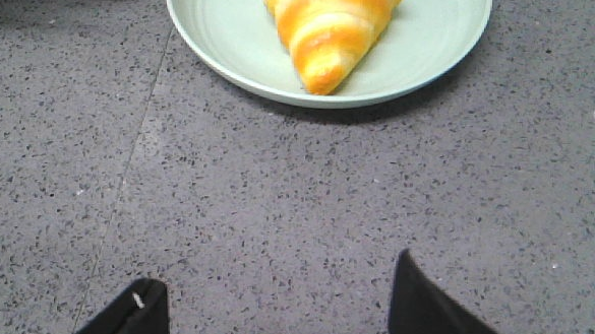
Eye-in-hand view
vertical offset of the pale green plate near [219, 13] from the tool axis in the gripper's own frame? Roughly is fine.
Up by 5 centimeters
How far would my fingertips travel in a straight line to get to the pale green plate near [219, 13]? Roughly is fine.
Roughly 25 centimeters
